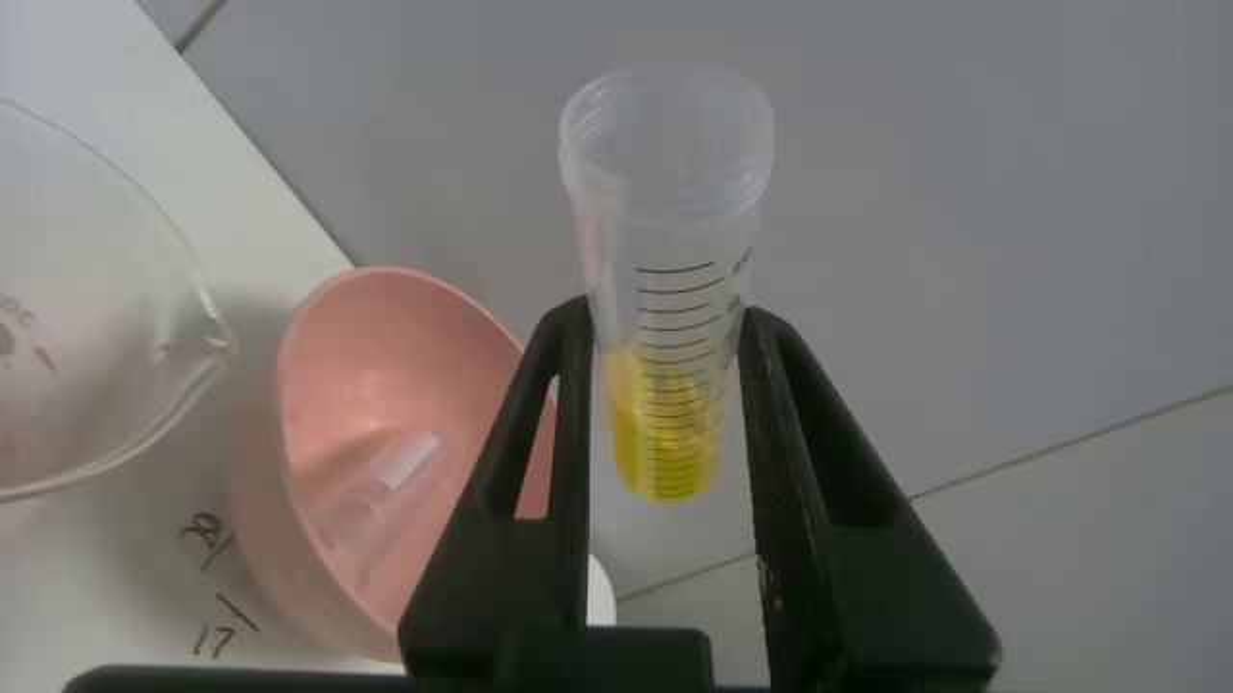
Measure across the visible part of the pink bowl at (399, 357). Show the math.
Physical span ≈ 13.3 cm
Edge pixels: (288, 615), (426, 276)
Apparent span = sqrt((426 - 288)^2 + (615 - 276)^2) = 366 px
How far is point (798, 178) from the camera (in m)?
0.280
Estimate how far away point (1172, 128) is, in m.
0.249
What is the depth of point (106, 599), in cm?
18.2
